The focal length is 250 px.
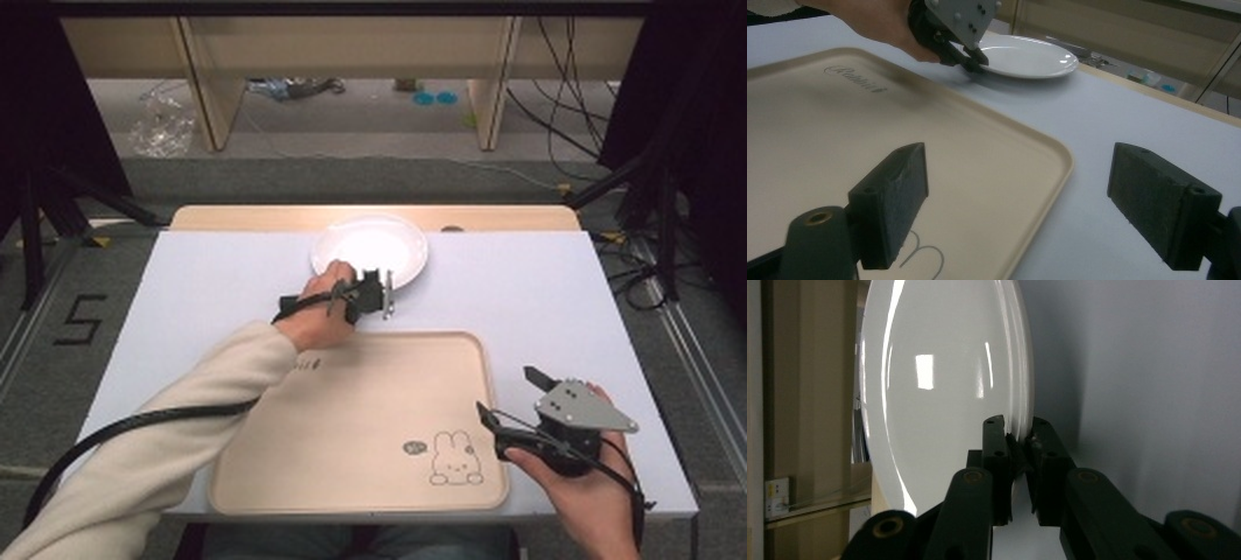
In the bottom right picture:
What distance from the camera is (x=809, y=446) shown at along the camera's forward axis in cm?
114.6

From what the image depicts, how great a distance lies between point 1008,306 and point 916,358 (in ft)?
0.403

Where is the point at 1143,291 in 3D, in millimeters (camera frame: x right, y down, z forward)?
(53, -46, 89)

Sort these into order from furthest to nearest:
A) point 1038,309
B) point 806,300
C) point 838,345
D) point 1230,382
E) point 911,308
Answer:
1. point 838,345
2. point 806,300
3. point 911,308
4. point 1038,309
5. point 1230,382

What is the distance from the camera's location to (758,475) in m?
1.017

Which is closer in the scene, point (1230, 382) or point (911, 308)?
point (1230, 382)

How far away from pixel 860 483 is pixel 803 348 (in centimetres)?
69.6

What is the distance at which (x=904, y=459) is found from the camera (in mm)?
211

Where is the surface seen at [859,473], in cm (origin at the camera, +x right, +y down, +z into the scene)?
(-70.4, 27.5, 131.5)

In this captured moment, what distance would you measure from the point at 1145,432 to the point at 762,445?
136.6 centimetres

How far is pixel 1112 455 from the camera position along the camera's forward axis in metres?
0.098

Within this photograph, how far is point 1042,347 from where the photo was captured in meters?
0.119

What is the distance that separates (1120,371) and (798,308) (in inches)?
54.91

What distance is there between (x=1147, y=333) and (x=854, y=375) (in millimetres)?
1416

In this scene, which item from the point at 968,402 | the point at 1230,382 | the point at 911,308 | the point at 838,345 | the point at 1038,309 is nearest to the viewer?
the point at 1230,382

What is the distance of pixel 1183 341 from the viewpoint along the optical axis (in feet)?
0.267

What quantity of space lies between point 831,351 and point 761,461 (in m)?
0.545

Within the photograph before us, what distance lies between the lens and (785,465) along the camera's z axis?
109.0 centimetres

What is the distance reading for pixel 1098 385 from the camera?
0.331 ft

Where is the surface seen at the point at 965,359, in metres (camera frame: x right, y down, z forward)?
(-0.017, -0.037, 0.154)

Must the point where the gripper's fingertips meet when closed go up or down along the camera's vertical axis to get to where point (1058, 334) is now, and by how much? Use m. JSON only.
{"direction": "up", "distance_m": 0.046}

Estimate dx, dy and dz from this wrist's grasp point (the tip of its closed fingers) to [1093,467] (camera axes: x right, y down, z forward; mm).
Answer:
(31, 12, -11)

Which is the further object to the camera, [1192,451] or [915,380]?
[915,380]

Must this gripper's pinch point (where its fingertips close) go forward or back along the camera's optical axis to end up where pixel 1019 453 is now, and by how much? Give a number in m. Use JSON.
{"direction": "back", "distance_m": 0.028}

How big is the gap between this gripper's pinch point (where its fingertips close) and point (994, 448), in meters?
0.035

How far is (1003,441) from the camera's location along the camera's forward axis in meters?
0.085

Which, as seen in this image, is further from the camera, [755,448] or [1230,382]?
[755,448]
